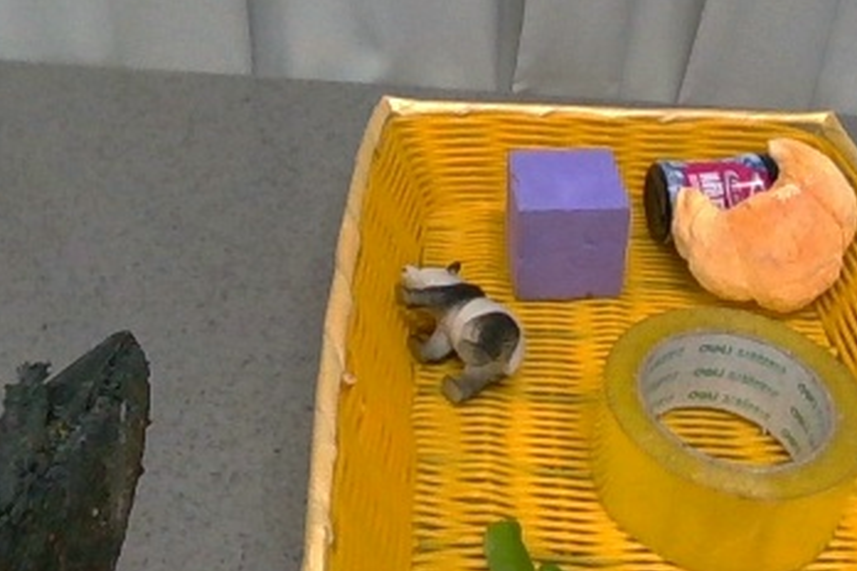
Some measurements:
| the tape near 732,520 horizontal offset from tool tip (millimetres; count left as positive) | -93 |
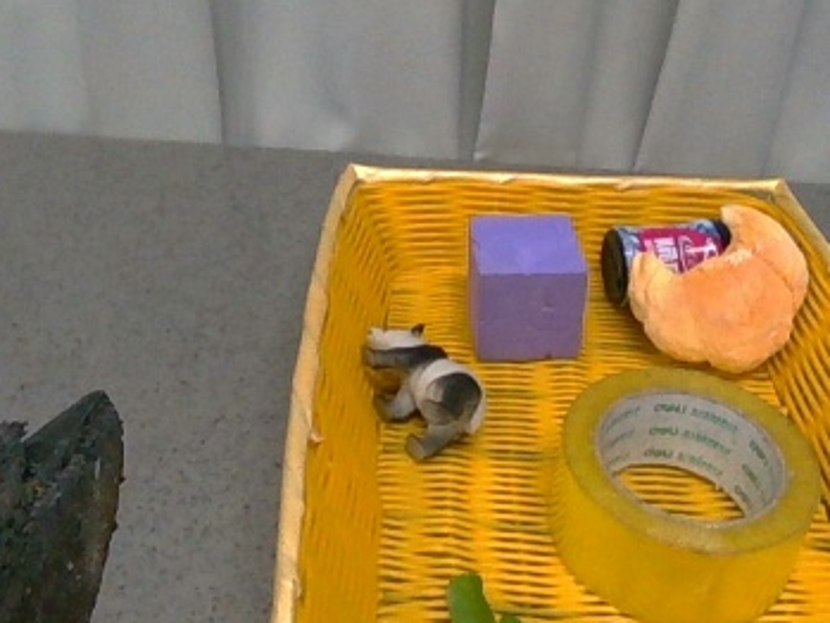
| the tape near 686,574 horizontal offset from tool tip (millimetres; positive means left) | -93 |
